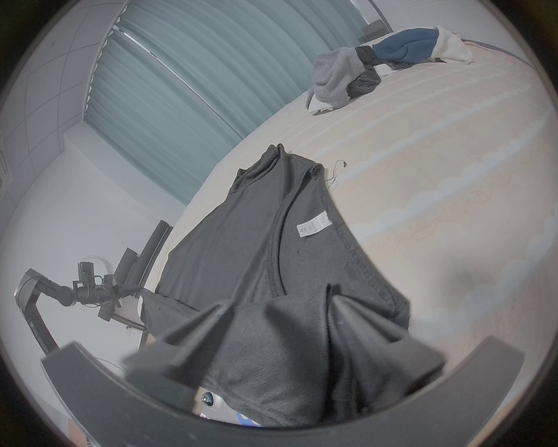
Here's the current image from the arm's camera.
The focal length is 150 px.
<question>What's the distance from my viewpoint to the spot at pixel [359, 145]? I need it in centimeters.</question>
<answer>approximately 16.5 cm</answer>
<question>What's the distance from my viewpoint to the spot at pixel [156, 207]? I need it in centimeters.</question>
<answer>approximately 193.9 cm</answer>
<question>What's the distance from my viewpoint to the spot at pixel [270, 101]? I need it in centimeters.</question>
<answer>approximately 117.6 cm</answer>
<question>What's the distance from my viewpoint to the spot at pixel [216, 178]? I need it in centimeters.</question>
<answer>approximately 77.5 cm</answer>
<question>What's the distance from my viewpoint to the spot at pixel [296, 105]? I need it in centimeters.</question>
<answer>approximately 69.4 cm</answer>
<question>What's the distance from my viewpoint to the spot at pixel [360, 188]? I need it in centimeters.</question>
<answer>approximately 13.2 cm</answer>
